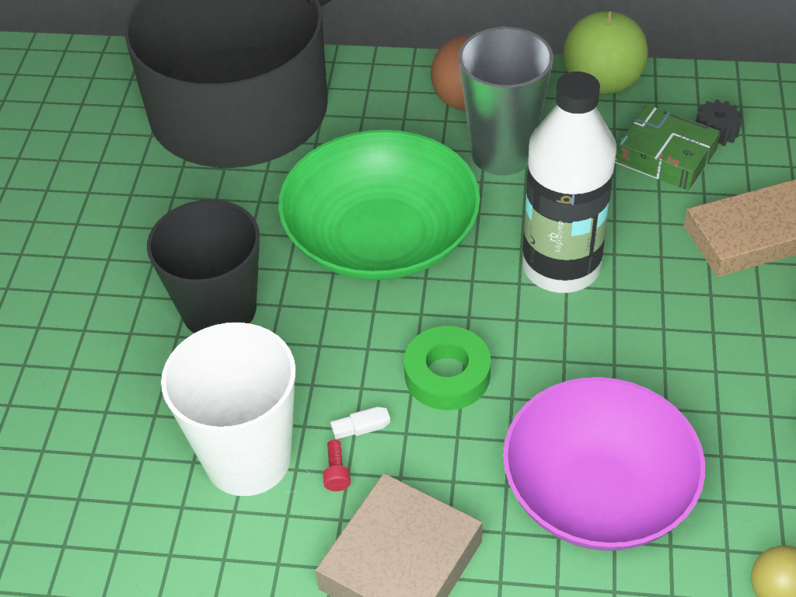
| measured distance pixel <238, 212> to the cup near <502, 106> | 231 millimetres |
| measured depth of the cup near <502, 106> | 1010 millimetres |
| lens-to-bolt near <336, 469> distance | 873 millimetres |
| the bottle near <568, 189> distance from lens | 906 millimetres |
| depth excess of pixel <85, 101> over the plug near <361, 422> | 257 millimetres |
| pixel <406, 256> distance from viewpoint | 1020 millimetres |
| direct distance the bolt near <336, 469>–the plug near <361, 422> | 48 millimetres |
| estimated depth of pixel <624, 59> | 1095 millimetres |
